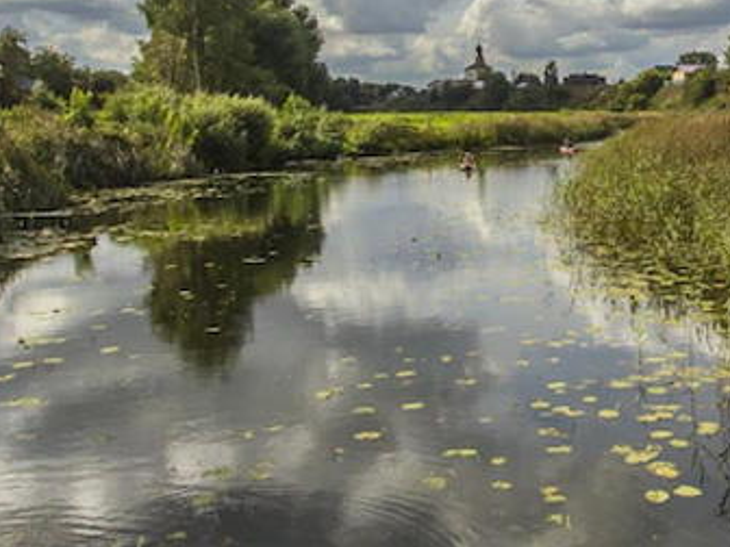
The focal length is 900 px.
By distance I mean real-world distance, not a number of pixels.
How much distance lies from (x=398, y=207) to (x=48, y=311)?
46.9 ft

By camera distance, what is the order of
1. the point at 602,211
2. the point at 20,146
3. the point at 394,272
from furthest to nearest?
the point at 20,146 > the point at 602,211 > the point at 394,272

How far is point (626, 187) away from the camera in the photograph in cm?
1886

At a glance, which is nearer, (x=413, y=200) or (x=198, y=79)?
(x=413, y=200)

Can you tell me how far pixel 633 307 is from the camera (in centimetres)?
1130

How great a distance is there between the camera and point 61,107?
35449 mm

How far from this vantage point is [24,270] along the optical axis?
614 inches

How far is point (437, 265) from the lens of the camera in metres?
15.0

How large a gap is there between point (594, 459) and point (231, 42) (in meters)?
59.3

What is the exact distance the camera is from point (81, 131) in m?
30.6

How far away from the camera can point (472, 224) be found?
67.6 ft

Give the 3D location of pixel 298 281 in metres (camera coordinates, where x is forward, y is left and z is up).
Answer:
(14.03, 1.05, -0.12)

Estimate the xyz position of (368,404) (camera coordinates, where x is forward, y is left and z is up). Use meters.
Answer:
(7.84, -0.02, -1.15)

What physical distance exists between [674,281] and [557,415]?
19.6ft

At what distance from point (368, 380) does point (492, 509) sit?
3.05m

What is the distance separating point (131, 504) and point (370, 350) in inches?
169

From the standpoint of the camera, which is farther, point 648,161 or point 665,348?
point 648,161

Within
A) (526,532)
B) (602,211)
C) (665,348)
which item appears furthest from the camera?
(602,211)

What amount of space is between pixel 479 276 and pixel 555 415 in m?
6.47

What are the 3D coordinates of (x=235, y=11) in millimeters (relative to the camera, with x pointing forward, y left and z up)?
(64740, 9372, 18859)

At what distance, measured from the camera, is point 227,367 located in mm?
9171

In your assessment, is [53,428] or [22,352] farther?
[22,352]

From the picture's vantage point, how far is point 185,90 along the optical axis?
193 ft
